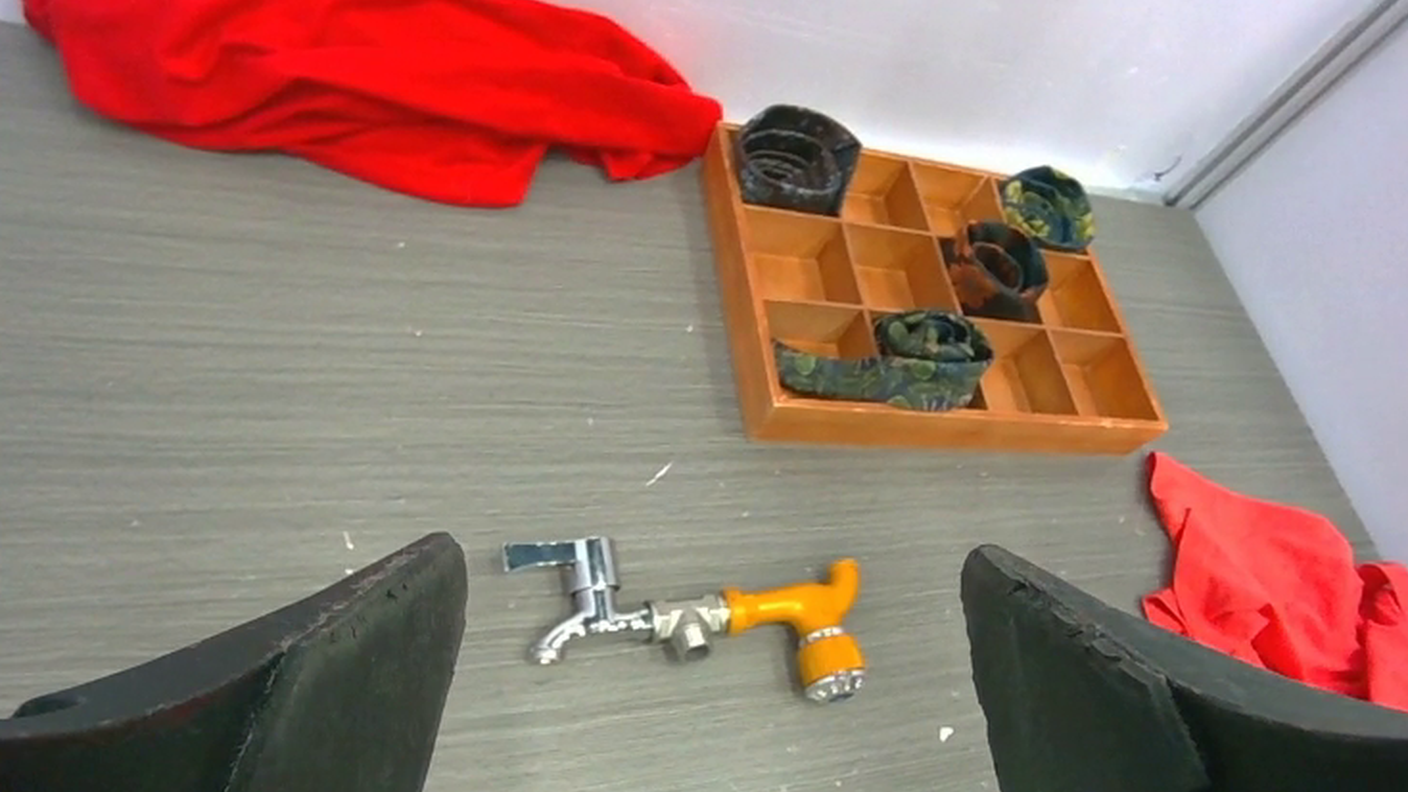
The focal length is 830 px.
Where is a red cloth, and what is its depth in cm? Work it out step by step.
Pixel: (415, 91)
Edges: (81, 101), (714, 101)
Span in the image = 714 - 81 = 633 px
True span ≈ 41.0 cm
Depth = focal length * true span / span in the image = 830 * 41.0 / 633 = 53.8 cm
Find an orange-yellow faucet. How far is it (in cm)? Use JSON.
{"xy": [810, 605], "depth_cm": 49.3}
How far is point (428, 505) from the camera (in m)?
0.470
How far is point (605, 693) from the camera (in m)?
0.455
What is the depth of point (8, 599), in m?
0.382
